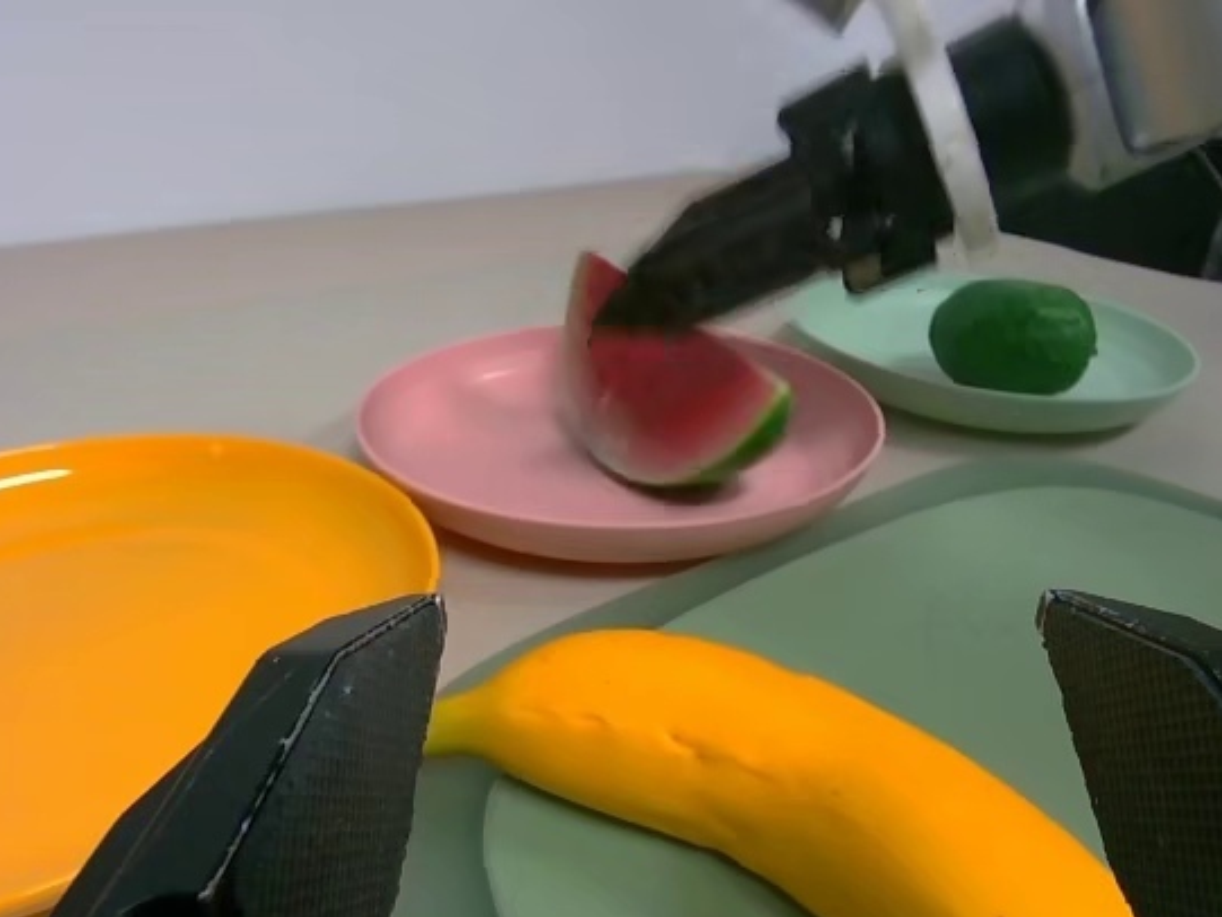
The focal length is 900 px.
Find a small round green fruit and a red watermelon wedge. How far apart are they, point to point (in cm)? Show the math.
Small round green fruit: at (1015, 333), depth: about 38.7 cm
Red watermelon wedge: at (665, 405), depth: about 30.7 cm
Difference across the image: about 15.9 cm
Depth difference = 38.7 - 30.7 = 8.0 cm
Straight-line distance = sqrt(difference across the image^2 + depth difference^2) = sqrt(15.9^2 + 8.0^2) = 17.8 cm
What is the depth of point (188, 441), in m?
0.30
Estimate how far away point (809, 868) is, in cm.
15.3
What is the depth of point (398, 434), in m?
0.33
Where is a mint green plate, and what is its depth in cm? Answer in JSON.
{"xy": [1116, 373], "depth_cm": 45.0}
